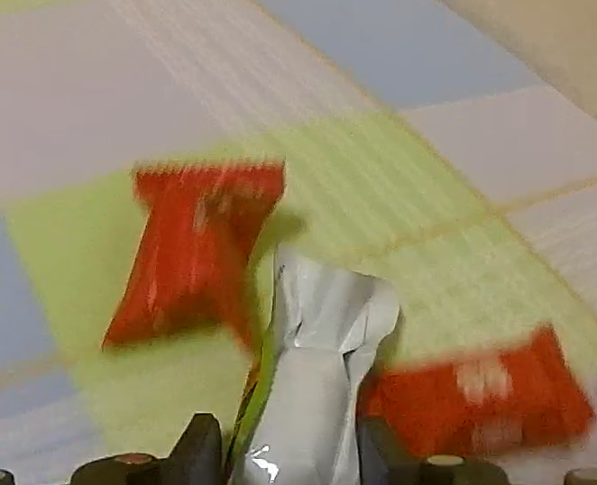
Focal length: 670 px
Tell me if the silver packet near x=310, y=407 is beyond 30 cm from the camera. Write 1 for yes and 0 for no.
0
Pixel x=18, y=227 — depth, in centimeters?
That's 22.3 cm.
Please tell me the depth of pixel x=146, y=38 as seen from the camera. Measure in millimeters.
320 mm or so.
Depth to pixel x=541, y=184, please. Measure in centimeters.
I'd say 29.2 cm.
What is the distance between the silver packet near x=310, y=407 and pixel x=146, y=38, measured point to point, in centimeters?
Around 23.5 cm.
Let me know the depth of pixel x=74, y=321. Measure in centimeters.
Pixel x=74, y=321 sits about 20.0 cm away.
